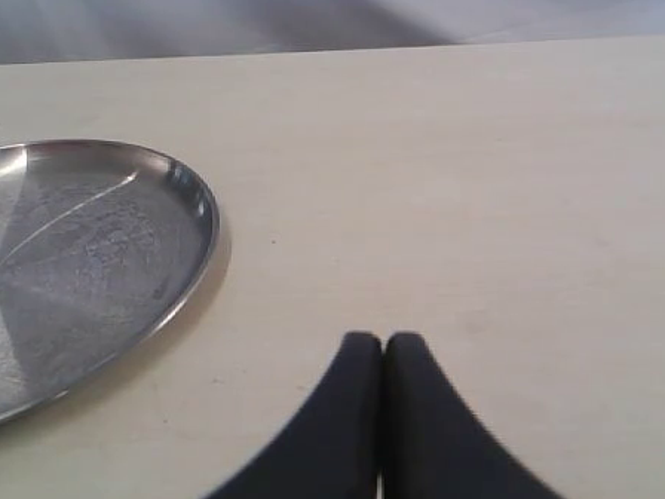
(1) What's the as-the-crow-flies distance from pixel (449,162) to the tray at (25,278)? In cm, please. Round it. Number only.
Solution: 26
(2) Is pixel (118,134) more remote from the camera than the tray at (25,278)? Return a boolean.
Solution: True
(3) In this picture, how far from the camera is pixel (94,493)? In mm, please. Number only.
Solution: 300
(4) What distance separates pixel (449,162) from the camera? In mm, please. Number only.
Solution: 469
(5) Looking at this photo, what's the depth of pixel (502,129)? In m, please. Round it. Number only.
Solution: 0.50
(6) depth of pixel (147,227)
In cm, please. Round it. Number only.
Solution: 43
